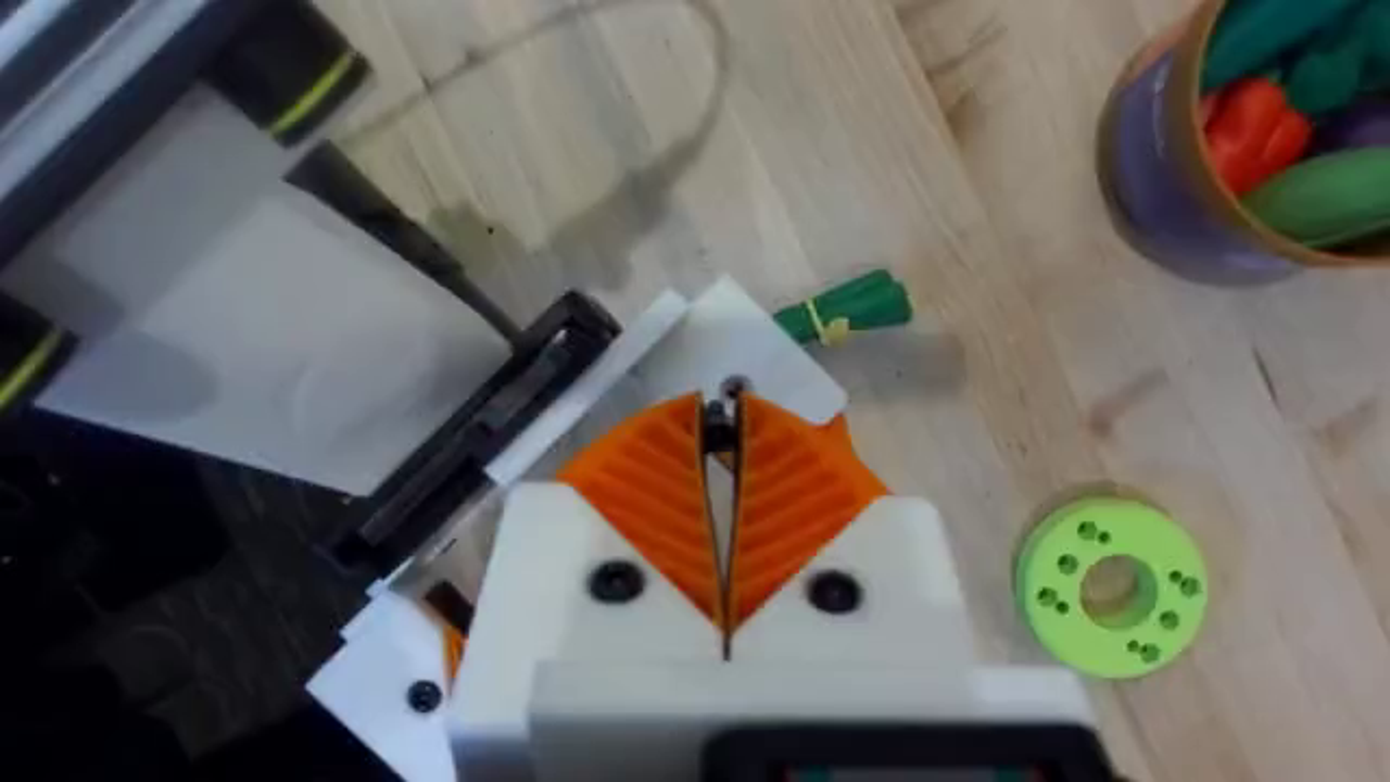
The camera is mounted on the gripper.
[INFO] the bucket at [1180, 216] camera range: 13.2 inches.
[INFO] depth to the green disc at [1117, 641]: 15.4 inches.
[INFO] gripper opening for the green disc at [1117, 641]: 3.6 inches.
